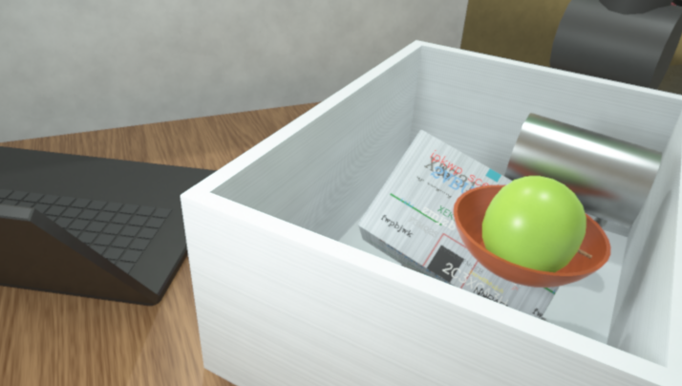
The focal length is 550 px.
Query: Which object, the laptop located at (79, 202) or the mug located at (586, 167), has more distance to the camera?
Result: That would be the laptop.
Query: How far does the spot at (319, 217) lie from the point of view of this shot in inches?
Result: It's 20.9 inches away.
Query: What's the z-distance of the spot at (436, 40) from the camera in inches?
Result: Looks like 40.4 inches.
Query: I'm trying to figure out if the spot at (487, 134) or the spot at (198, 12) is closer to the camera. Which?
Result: The spot at (487, 134), it seems.
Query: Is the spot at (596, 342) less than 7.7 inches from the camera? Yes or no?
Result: No.
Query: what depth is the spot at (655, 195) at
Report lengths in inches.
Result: Approximately 20.1 inches.
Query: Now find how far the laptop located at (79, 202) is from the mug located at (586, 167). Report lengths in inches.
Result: Around 20.6 inches, point to point.
